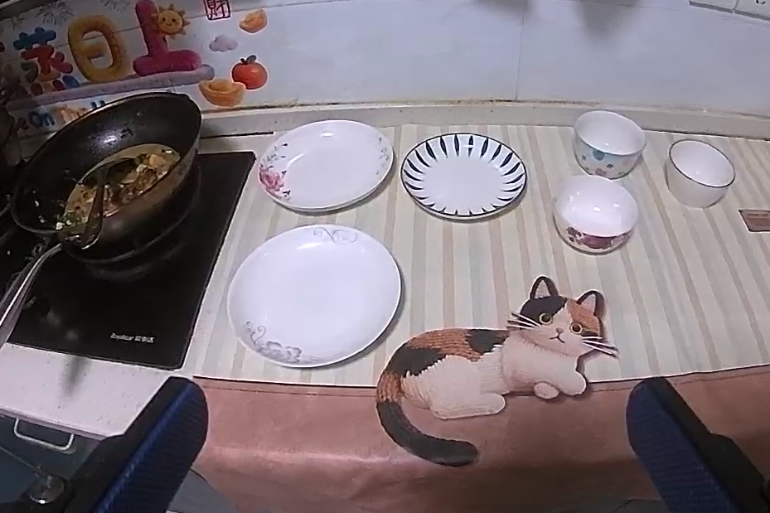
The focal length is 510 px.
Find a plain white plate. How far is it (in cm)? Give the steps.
Location: (314, 295)
Edges: (231, 324), (398, 269)
Span in the image = √((398 − 231)² + (324 − 269)²) = 176 px
Physical span ≈ 21.4 cm
Depth = focal length × physical span / span in the image = 510 × 21.4 / 176 = 62.0 cm
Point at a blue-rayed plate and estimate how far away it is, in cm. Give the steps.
Location: (463, 175)
Edges: (400, 177), (527, 177)
Span in the image = 527 − 400 = 127 px
Physical span ≈ 18.9 cm
Depth = focal length × physical span / span in the image = 510 × 18.9 / 127 = 75.9 cm
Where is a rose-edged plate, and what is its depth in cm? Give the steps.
Location: (326, 165)
Edges: (259, 181), (392, 152)
Span in the image = √((392 − 259)² + (181 − 152)²) = 136 px
Physical span ≈ 21.2 cm
Depth = focal length × physical span / span in the image = 510 × 21.2 / 136 = 79.5 cm
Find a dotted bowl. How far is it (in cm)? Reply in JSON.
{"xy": [610, 142], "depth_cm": 75.0}
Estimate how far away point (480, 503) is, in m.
0.518
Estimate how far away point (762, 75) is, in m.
0.727
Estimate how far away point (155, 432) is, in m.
0.087
